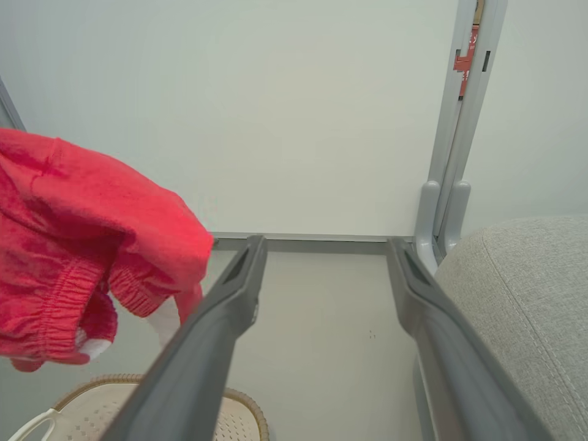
**Question:** Distance of the spot at column 365, row 267 from the lens?
**Answer:** Approx. 30.4 inches.

**Question:** Find the distance between the spot at column 514, row 246 and the camera.
**Answer:** Approx. 12.2 inches.

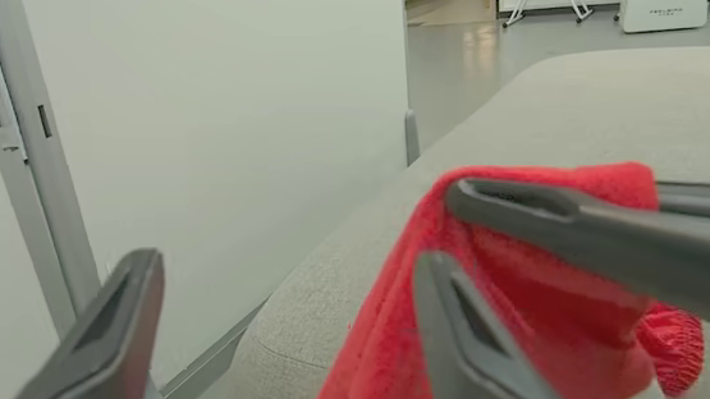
**Question:** Distance of the spot at column 624, row 14 from the lens?
**Answer:** Approx. 131.1 inches.

**Question:** Find the distance between the spot at column 686, row 216 and the camera.
**Answer:** Approx. 5.6 inches.

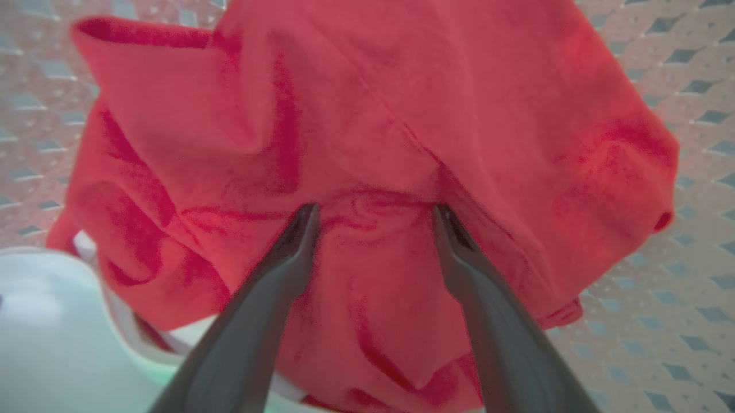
**Question:** Distance of the spot at column 673, row 55 from the lens?
**Answer:** Approx. 3.6 inches.

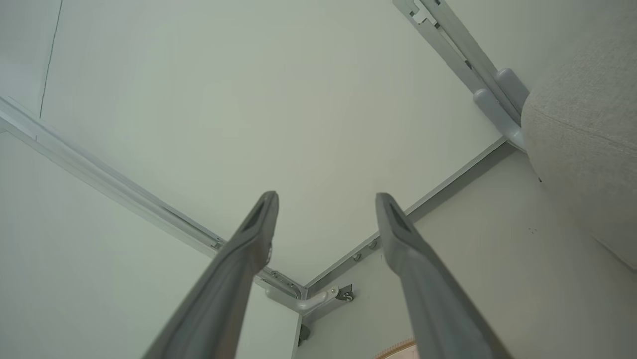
**Question:** Distance of the spot at column 316, row 19 from the lens?
**Answer:** Approx. 23.2 inches.

